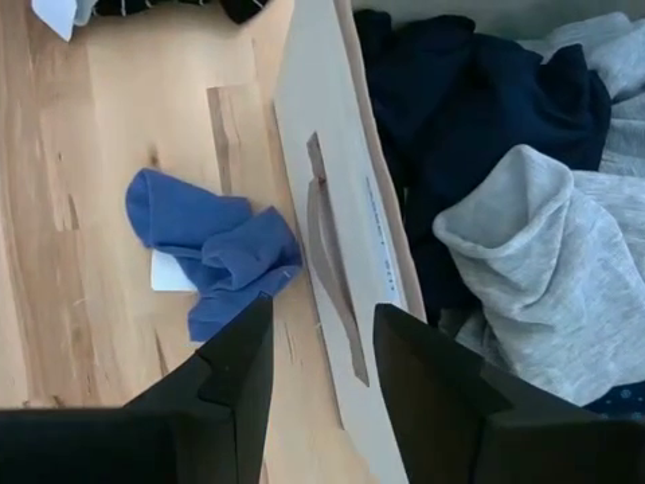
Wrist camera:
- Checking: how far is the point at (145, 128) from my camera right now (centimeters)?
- about 34.0 centimeters
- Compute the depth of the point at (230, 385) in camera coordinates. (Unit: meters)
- about 0.063 meters
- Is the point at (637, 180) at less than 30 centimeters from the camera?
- yep
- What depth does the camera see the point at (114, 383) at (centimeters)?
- about 32.4 centimeters
